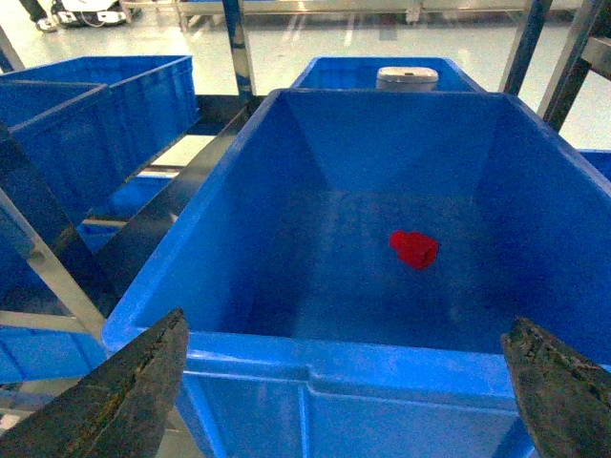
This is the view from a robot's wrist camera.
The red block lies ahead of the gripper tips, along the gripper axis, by 13.2 inches.
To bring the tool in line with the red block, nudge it right.
